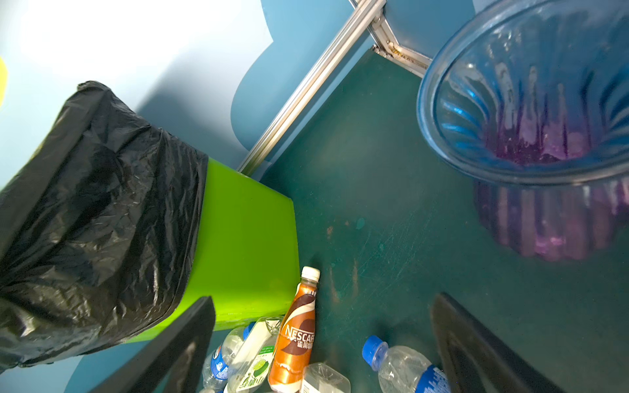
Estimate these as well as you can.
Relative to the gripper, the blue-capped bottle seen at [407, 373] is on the right.
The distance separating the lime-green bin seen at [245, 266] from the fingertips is 29.4 cm.
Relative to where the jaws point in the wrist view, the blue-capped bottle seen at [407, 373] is 18.7 cm down.
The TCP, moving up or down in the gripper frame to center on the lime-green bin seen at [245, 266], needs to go 18.6 cm down.
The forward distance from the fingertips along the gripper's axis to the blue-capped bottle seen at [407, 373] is 6.1 cm.
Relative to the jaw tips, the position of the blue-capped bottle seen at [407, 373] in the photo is lower.
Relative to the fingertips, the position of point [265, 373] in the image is lower.
